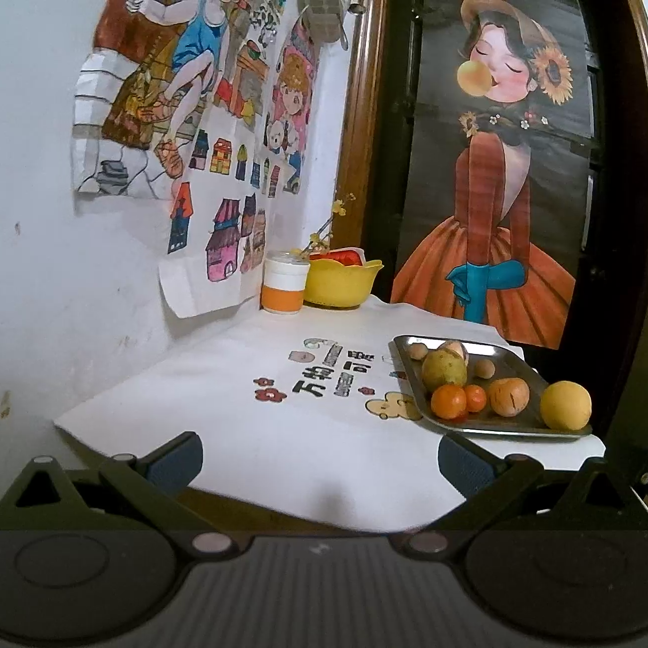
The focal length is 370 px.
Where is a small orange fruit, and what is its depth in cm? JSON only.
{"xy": [448, 401], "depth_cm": 30.9}
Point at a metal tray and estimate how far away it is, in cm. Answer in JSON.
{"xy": [523, 428], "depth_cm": 30.6}
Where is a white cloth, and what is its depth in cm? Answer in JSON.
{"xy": [307, 455], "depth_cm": 26.0}
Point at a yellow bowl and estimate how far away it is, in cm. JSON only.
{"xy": [335, 284], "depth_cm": 70.6}
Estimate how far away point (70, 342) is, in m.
0.25
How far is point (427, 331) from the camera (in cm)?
68.5
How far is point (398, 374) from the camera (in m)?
0.45
